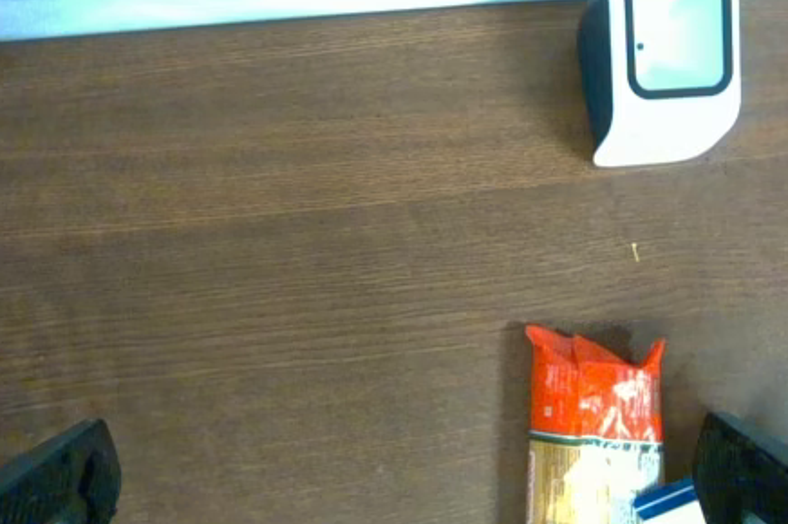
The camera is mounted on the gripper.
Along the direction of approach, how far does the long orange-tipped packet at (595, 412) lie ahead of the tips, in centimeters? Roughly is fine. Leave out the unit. 20
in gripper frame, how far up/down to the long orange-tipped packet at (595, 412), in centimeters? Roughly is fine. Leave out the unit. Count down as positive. 18
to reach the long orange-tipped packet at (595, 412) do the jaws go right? yes
